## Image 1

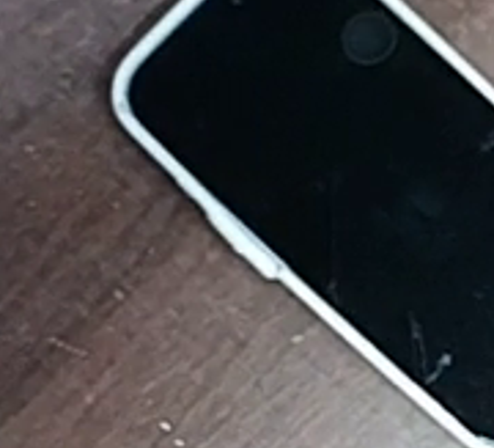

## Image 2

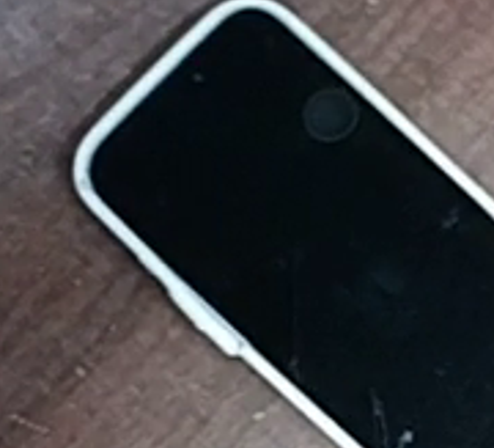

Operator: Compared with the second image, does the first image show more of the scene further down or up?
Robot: Down.
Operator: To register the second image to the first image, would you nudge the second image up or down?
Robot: Up.
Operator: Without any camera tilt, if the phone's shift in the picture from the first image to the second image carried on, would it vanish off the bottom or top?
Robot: Bottom.
